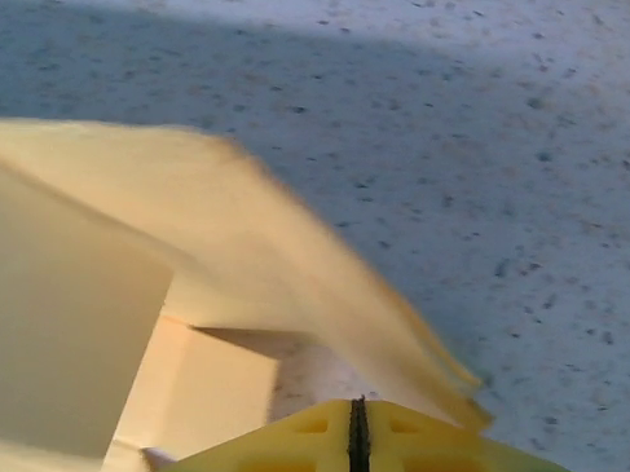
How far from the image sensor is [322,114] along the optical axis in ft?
0.54

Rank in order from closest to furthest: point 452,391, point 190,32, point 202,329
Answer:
point 452,391 < point 202,329 < point 190,32

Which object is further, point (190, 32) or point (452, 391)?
point (190, 32)

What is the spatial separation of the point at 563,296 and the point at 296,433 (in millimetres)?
97

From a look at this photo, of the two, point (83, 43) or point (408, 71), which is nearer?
point (408, 71)

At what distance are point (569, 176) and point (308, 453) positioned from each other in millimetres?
117

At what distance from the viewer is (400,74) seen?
162mm

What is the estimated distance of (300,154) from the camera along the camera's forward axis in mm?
164

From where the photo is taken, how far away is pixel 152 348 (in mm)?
159

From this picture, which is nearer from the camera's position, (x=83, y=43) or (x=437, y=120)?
(x=437, y=120)

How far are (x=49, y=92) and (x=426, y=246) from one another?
5.73 inches

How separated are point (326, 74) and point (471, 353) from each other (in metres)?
0.10

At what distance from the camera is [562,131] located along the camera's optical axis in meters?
0.15

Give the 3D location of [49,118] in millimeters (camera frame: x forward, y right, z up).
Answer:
(186, -94, 42)

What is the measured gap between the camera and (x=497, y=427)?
0.445 feet

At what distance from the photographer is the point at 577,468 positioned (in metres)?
0.13

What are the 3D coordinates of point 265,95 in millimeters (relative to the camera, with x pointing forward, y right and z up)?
(170, -16, 47)

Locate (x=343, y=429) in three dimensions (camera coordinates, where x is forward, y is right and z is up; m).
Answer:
(0.076, 0.004, -0.029)

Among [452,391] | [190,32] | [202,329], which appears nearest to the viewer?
[452,391]

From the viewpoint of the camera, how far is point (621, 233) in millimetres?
138

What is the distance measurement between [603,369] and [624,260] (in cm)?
3.1

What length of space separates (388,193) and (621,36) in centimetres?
8.7

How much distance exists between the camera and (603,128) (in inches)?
5.70
